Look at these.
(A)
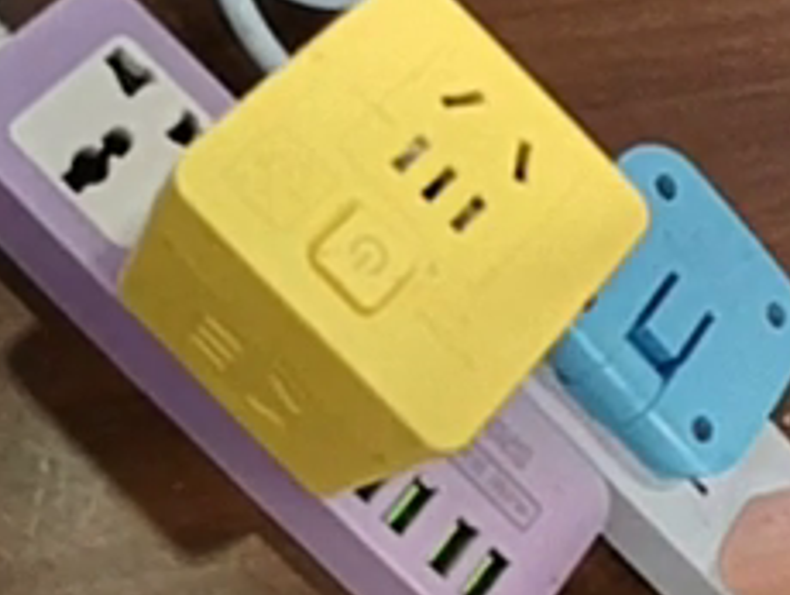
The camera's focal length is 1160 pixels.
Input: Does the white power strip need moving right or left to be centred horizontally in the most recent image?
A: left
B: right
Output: A
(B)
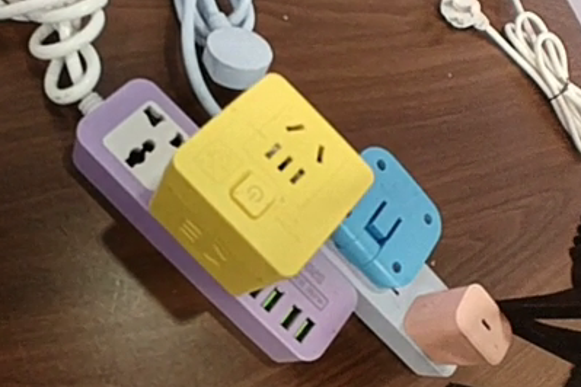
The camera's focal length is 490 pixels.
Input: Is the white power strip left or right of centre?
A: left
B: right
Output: B
